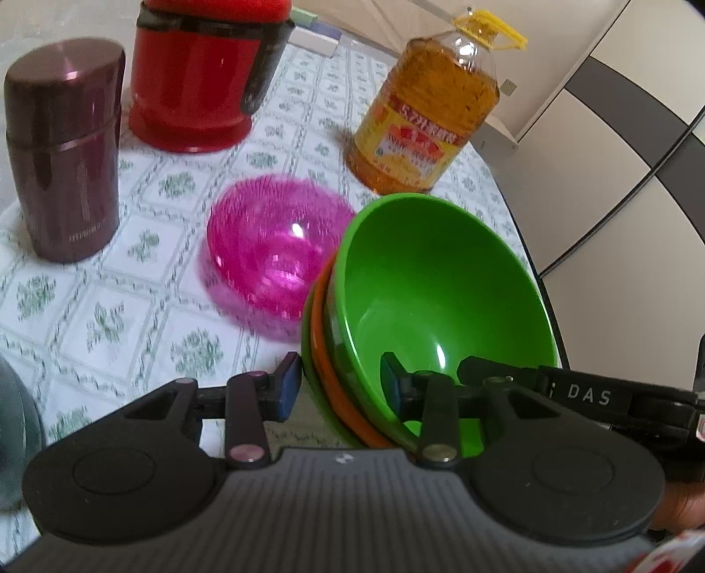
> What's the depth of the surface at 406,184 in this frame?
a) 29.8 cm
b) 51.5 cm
b)
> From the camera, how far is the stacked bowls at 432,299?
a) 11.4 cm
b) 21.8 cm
b)
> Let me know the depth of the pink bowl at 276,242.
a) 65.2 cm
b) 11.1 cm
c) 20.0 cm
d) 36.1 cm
d)
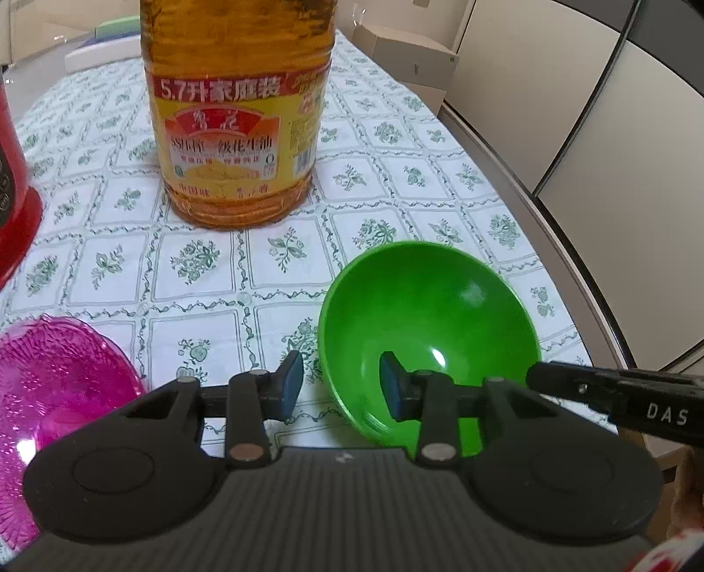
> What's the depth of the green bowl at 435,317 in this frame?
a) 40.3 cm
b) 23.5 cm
b)
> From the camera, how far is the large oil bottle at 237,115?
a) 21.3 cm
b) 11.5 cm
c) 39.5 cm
a)
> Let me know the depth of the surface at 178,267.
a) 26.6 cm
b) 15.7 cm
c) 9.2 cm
a)
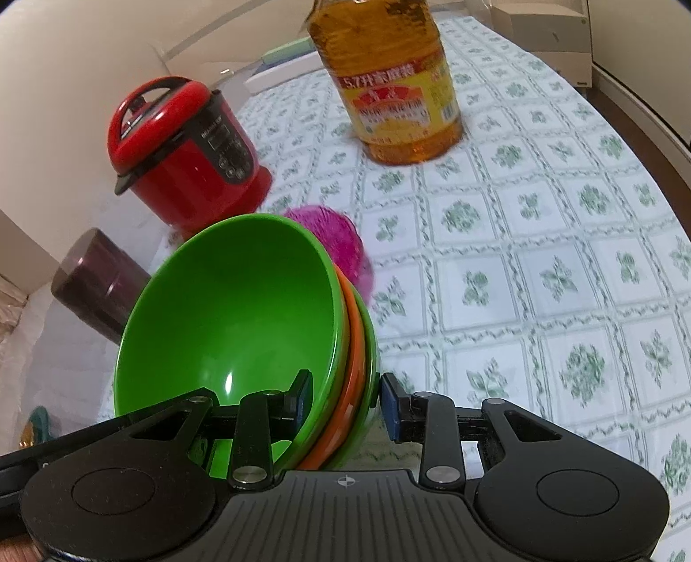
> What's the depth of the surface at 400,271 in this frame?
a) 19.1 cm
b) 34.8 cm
b)
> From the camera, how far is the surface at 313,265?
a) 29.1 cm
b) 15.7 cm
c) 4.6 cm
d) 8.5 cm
b)
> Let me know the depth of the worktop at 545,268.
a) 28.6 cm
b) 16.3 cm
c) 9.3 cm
a)
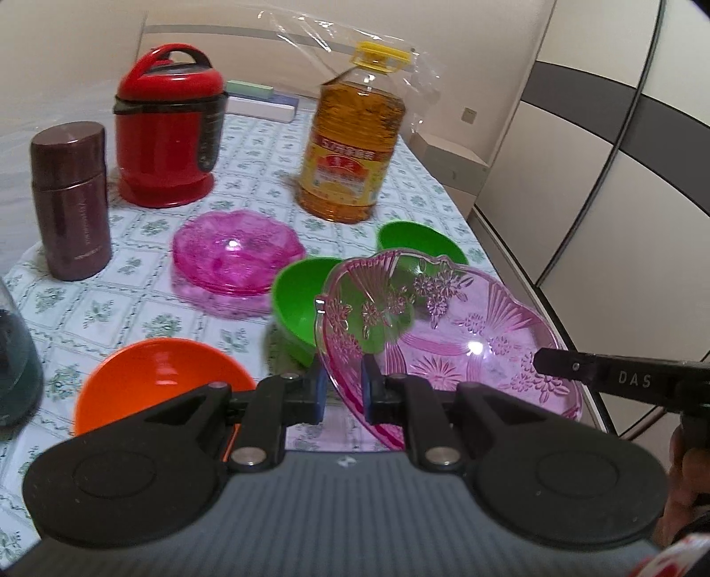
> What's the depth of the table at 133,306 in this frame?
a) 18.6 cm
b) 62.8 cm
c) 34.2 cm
c)
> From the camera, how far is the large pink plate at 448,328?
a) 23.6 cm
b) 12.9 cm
a)
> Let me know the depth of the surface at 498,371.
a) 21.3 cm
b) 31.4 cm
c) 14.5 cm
a)
